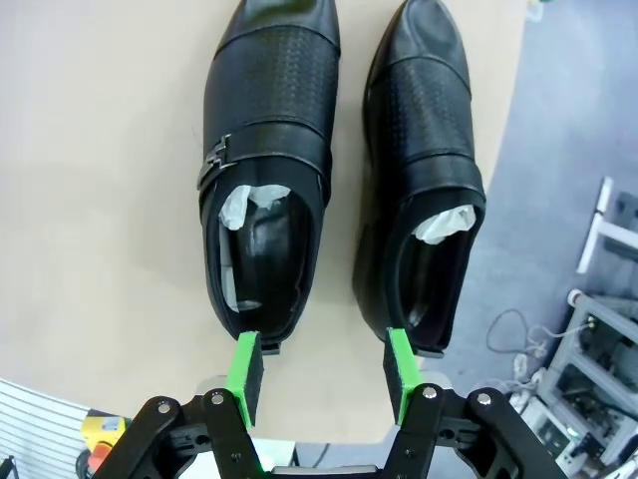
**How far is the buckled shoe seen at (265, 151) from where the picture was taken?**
18.0 cm

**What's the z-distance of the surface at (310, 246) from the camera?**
21.6 cm

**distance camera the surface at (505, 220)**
136.3 cm

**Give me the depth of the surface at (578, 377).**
142.2 cm

